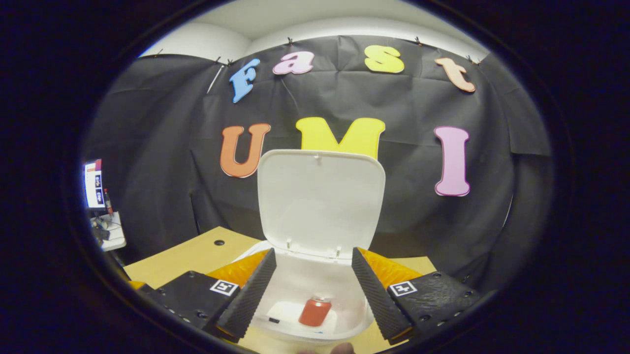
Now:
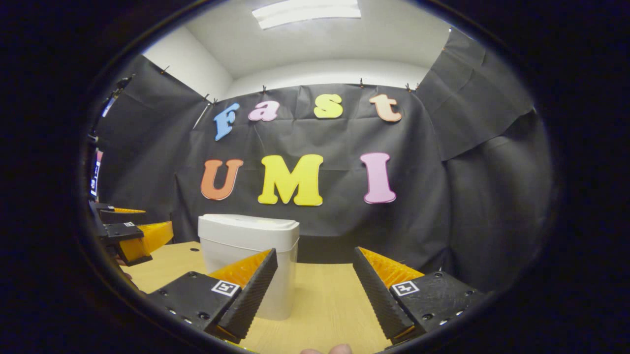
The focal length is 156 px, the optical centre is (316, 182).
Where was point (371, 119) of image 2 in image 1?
[442, 83]
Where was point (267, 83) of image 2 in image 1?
[293, 36]
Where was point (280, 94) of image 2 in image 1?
[313, 45]
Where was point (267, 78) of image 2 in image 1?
[294, 33]
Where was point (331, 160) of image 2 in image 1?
[396, 128]
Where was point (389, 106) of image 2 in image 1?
[459, 73]
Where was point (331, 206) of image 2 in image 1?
[394, 192]
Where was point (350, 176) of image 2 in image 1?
[420, 154]
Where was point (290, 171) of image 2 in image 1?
[338, 140]
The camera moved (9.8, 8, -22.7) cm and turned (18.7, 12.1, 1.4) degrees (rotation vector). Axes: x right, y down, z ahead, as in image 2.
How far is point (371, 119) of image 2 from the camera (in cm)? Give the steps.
Match in image 1: (442, 83)
Lens distortion: too large to triangulate
Depth ≈ 82.7 cm
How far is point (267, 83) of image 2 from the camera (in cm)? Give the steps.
Match in image 1: (293, 36)
Lens distortion: too large to triangulate
Depth ≈ 164.9 cm
